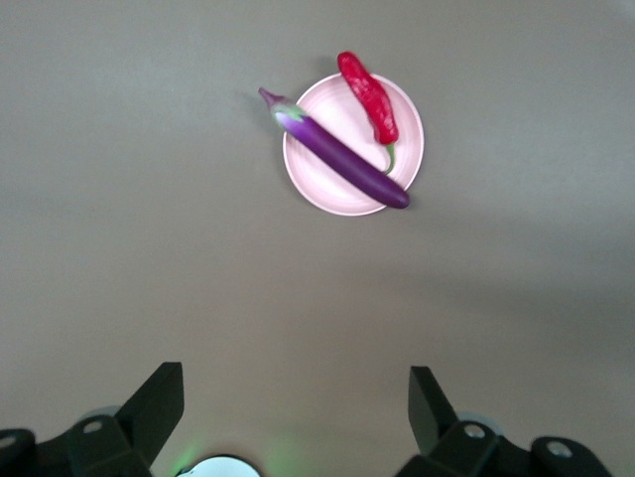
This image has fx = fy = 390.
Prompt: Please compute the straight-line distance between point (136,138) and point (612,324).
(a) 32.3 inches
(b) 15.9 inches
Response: a

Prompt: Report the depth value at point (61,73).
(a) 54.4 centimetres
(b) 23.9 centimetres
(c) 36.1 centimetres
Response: a

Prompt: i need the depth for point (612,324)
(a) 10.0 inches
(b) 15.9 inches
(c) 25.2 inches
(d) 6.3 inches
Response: c

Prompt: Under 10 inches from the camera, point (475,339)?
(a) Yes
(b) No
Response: b

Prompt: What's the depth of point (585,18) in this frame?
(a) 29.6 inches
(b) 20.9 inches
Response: b

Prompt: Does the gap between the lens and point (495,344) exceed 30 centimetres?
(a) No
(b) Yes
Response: b

